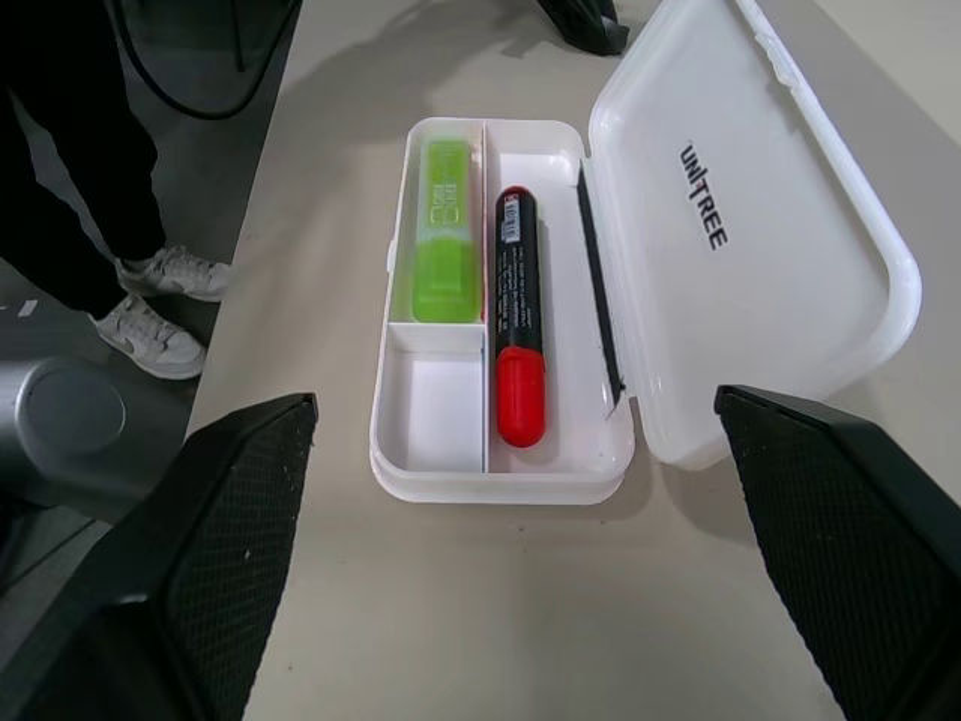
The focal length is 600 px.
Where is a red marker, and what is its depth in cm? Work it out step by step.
Position in the image: (518, 367)
Opposite edges: (496, 317), (540, 316)
Apparent span = √((540 − 496)² + (317 − 316)²) = 44 px
Real span ≈ 1.6 cm
Depth = focal length × real span ÷ apparent span = 600 × 1.6 ÷ 44 = 21.8 cm
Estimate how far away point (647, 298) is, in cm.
22.6
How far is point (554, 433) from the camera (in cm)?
21.1
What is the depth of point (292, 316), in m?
0.24
